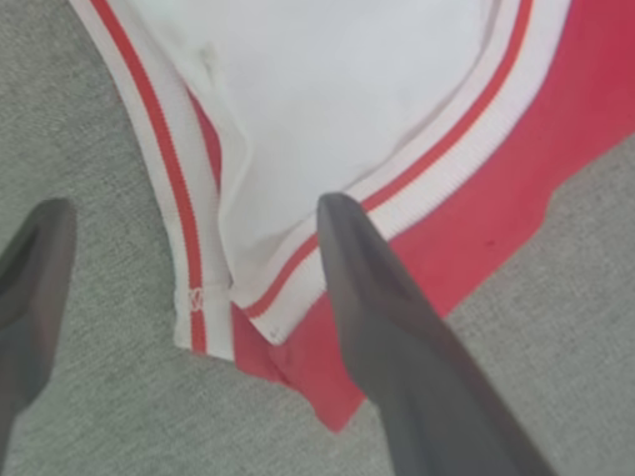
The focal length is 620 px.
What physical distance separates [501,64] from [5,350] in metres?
0.14

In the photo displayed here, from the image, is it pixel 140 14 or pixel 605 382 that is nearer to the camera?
pixel 140 14

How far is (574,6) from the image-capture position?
0.563 feet

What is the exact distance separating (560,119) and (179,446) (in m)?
0.14

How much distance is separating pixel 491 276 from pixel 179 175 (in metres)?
0.10

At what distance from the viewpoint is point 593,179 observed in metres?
0.20

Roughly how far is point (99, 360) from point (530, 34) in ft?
0.47

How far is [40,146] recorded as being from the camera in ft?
0.49

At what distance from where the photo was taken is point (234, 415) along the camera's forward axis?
179 millimetres

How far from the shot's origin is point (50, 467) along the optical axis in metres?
0.17

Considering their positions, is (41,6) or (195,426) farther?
(195,426)

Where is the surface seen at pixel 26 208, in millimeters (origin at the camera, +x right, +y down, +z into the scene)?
(-75, -7, 151)

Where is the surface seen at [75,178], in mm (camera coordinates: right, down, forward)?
(-63, -15, 152)

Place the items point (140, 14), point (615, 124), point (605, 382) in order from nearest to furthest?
point (140, 14) < point (615, 124) < point (605, 382)

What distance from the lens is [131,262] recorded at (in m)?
0.16

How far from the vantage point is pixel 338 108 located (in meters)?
0.16

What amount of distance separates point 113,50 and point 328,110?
0.189ft

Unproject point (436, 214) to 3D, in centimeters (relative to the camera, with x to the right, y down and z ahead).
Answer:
(3.2, -0.7, 17.2)

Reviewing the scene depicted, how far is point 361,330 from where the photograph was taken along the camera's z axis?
8.8 centimetres

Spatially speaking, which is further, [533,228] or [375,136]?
[533,228]

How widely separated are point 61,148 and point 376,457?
131 mm

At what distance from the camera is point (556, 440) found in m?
0.22

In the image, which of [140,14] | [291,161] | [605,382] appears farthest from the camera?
[605,382]
